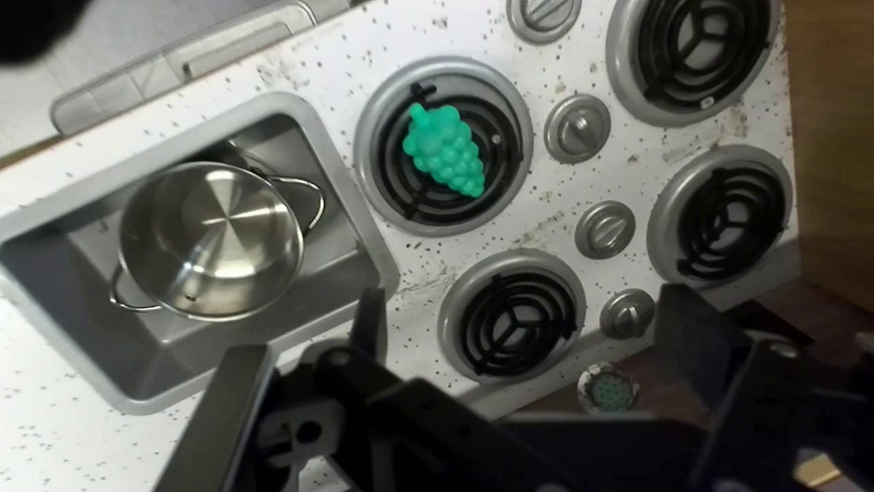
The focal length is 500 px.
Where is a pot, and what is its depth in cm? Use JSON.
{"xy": [211, 240], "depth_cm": 38.7}
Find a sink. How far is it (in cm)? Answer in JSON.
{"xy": [82, 303], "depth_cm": 39.0}
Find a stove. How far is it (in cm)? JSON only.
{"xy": [556, 195], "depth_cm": 39.4}
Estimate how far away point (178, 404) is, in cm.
41.4
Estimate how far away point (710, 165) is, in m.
0.405
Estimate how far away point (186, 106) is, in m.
0.324
